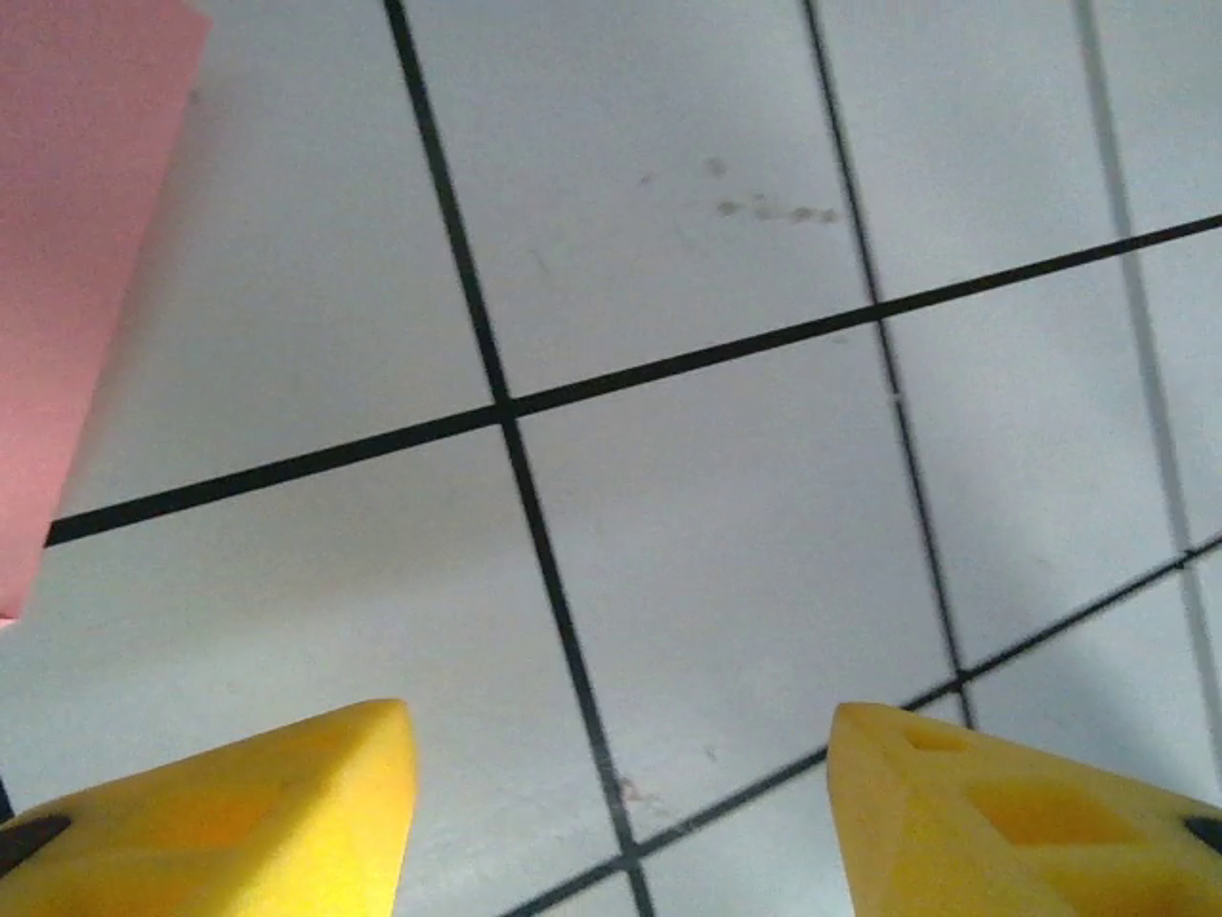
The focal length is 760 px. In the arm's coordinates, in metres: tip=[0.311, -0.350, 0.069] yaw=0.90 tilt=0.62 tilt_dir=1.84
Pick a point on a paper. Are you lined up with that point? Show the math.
Paper: at (96, 71)
Spot straight below the gripper: (494, 639)
Offset right in the image ≈ -0.070 m
Offset up in the image ≈ 0.101 m
Image right, in the arm's axes = (cos(yaw), sin(yaw)) = (cos(0.90), sin(0.90)) = (0.622, 0.783)
Image up, in the arm's axes = (-sin(yaw), cos(yaw)) = (-0.783, 0.622)
Move = offset right * image right + offset up * image up = -0.070 * (0.622, 0.783) + 0.101 * (-0.783, 0.622) = (-0.123, 0.008) m
New position = tip + move = (0.311, -0.350) + (-0.123, 0.008) = (0.188, -0.342) m
Distance to move = sqrt((-0.123)^2 + 0.008^2) = 0.123 m
Lined up (within 0.02 m)? 0.123 >= 0.02, so no
